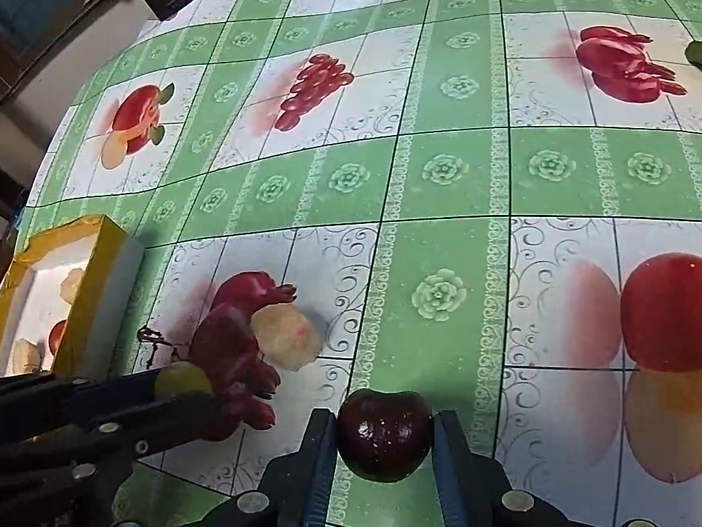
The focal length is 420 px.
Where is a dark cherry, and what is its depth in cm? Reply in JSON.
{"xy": [383, 437], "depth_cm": 11.1}
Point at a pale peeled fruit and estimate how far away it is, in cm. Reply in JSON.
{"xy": [665, 424], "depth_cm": 12.3}
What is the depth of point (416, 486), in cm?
14.5
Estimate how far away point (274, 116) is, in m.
0.268
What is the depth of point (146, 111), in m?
0.315
